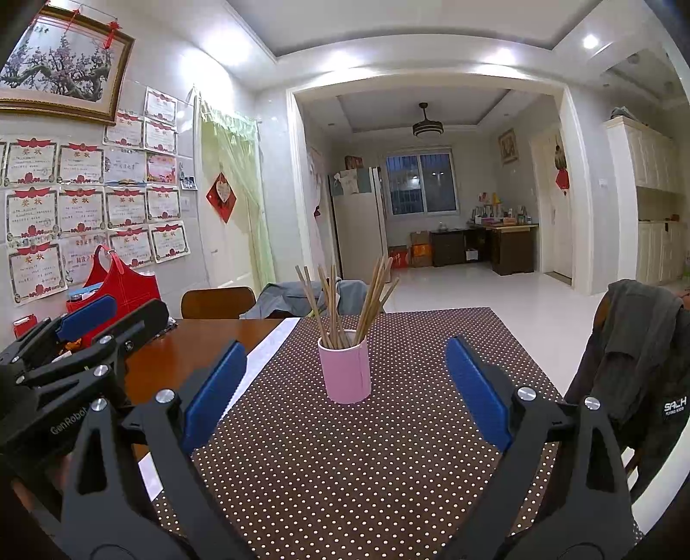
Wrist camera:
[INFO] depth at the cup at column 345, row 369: 16.8 in
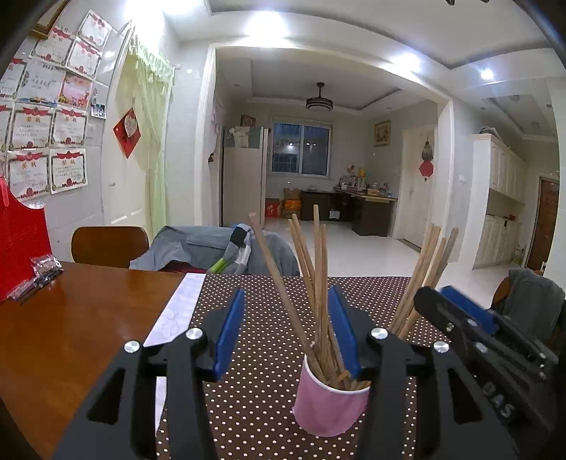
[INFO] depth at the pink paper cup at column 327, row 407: 5.9 in
